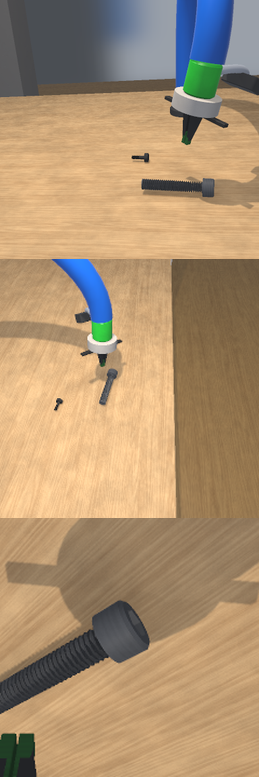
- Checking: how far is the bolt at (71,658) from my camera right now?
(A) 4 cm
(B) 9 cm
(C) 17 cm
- (C) 17 cm
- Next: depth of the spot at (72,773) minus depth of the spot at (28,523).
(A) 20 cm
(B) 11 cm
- (B) 11 cm
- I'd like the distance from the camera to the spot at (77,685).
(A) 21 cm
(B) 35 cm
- (A) 21 cm
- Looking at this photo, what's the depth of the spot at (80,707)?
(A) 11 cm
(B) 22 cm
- (B) 22 cm
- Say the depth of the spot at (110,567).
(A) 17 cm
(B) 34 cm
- (A) 17 cm
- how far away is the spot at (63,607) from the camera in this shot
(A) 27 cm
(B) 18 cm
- (B) 18 cm
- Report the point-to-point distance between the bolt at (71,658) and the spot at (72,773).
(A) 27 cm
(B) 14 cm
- (B) 14 cm
